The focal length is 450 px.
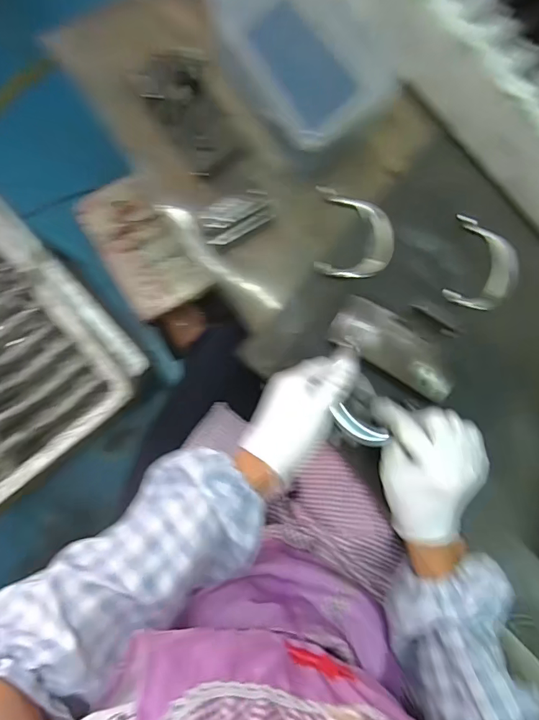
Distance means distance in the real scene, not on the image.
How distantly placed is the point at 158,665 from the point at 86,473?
1074mm

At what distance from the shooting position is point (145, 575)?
0.336m

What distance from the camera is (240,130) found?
1.585 ft

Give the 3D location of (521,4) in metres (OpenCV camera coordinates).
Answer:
(0.255, -0.359, 0.457)

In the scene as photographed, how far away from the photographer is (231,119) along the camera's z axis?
485 mm

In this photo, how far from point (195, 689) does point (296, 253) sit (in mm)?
392

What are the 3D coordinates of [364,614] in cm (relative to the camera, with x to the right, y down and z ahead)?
(9.1, 24.5, 43.5)

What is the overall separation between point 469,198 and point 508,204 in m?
0.041

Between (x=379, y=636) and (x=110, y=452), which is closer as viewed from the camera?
(x=379, y=636)

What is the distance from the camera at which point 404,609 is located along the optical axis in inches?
15.42

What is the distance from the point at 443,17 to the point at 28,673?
639 millimetres

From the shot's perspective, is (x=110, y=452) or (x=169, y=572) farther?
(x=110, y=452)

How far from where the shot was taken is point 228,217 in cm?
44.2

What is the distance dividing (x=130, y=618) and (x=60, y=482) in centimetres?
96.5

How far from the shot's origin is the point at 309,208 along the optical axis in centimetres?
49.1

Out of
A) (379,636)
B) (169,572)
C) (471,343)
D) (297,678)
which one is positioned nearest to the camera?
(297,678)

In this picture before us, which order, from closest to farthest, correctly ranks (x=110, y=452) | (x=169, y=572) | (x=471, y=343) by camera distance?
1. (x=169, y=572)
2. (x=471, y=343)
3. (x=110, y=452)

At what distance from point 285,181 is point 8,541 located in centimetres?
113.0

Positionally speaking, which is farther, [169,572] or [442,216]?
[442,216]

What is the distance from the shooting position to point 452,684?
37.2cm

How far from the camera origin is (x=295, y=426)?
37.0 cm

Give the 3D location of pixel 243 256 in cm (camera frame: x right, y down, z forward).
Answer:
(-2.9, -11.4, 49.8)

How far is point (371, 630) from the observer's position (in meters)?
0.429
